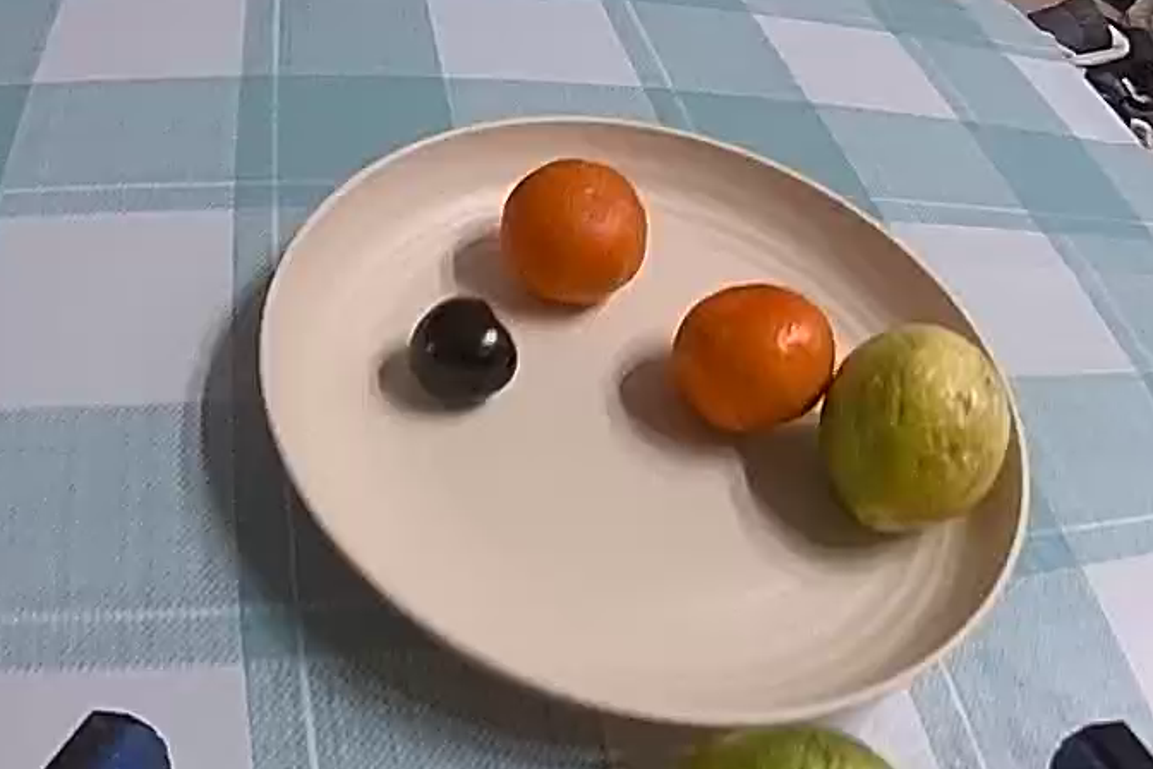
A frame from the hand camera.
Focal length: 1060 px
[request] What does the dark plum at (464, 352) measure across?
[reply] The physical width of the dark plum at (464, 352) comes out to 2.9 cm.
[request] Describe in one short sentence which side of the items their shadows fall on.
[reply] The shadows fall to the left of the items.
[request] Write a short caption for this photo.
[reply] Fruit on a checked tablecloth
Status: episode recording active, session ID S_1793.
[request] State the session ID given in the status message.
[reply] S_1793
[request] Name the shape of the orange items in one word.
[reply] Round
